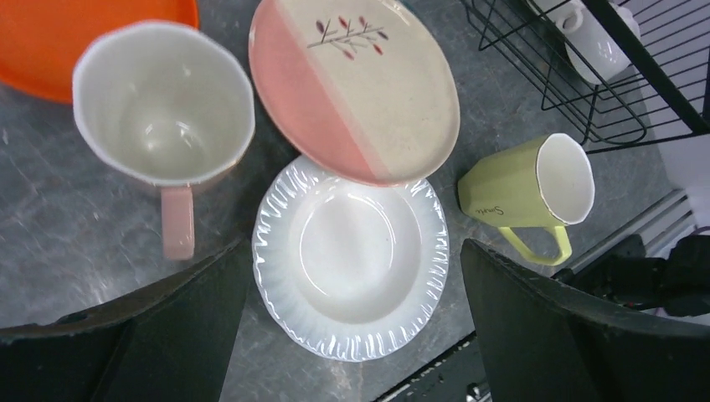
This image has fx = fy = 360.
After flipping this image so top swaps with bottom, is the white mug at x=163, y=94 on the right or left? Left
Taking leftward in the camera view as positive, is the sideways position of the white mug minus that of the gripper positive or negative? Positive
